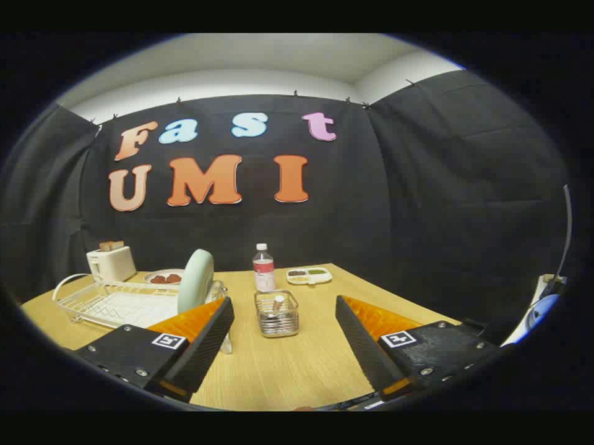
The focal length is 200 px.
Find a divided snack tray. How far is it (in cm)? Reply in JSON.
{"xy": [309, 275], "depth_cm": 69.1}
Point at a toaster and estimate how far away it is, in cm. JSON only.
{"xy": [111, 262], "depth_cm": 52.4}
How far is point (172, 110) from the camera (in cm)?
77.5
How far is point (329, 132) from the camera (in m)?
0.881
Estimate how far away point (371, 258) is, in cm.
92.1
